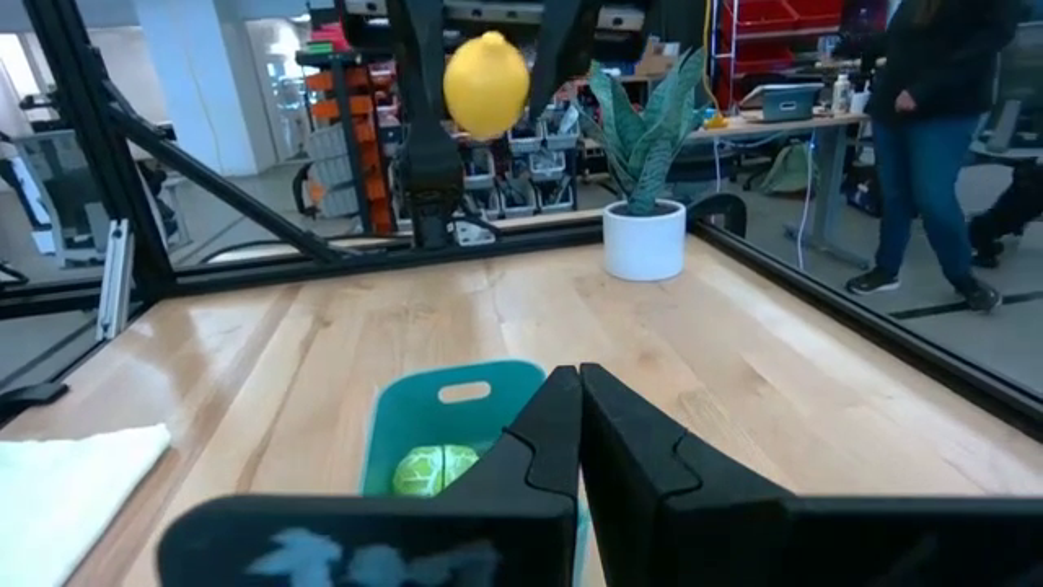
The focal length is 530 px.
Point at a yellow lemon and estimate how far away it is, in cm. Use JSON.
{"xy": [486, 72], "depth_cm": 25.0}
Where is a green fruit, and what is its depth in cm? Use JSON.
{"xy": [432, 465], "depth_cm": 27.8}
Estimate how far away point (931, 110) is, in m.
1.74
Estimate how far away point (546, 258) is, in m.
0.66
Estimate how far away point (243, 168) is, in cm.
410.5
